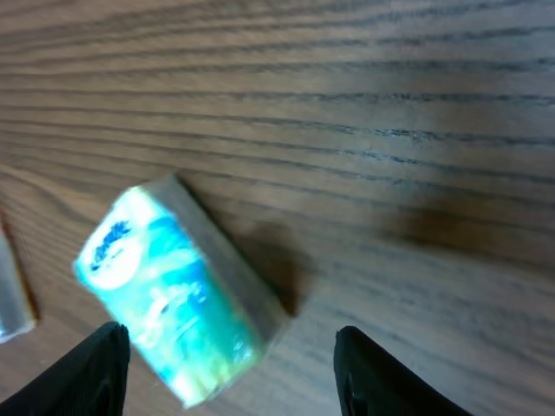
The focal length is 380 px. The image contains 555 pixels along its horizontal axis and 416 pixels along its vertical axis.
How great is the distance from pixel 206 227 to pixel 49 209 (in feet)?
0.333

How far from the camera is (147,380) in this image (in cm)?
18.1

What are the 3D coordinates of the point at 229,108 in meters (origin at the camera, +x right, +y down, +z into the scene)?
(-0.017, -0.036, 0.133)

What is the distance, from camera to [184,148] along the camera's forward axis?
144 millimetres

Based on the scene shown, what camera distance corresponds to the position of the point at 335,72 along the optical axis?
118mm

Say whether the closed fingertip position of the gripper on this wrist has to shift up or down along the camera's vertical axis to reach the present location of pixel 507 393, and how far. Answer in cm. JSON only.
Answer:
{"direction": "down", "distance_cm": 2.2}

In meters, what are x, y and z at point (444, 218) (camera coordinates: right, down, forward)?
(0.049, 0.003, 0.116)

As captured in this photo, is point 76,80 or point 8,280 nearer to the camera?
point 76,80

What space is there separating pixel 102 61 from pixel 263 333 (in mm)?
126

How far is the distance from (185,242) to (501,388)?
4.25 inches

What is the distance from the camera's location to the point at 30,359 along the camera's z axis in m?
0.221

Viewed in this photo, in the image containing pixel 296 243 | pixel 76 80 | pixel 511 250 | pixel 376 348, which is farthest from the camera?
pixel 76 80

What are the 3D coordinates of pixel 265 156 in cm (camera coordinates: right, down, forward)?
(-0.5, -1.8, 13.2)

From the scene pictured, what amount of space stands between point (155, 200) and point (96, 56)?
7.4 centimetres

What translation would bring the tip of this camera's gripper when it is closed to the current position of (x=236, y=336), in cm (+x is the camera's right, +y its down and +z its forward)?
(-0.3, 0.7, 2.6)

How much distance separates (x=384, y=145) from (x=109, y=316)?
6.02 inches

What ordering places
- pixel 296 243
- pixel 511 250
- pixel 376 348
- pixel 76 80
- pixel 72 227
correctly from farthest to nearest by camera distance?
pixel 72 227 > pixel 76 80 > pixel 296 243 > pixel 511 250 > pixel 376 348

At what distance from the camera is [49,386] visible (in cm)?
5.7

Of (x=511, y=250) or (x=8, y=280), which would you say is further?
(x=8, y=280)

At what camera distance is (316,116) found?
123 millimetres

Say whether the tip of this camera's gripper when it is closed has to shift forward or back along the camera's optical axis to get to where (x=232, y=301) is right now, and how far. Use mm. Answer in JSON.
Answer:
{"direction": "forward", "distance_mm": 29}

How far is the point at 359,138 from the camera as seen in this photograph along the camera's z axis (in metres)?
0.120

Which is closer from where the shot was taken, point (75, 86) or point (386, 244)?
point (386, 244)

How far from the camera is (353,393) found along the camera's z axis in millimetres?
87

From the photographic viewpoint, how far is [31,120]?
17.3cm

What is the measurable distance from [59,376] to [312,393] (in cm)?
10.9

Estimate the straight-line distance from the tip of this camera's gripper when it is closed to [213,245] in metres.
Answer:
0.047
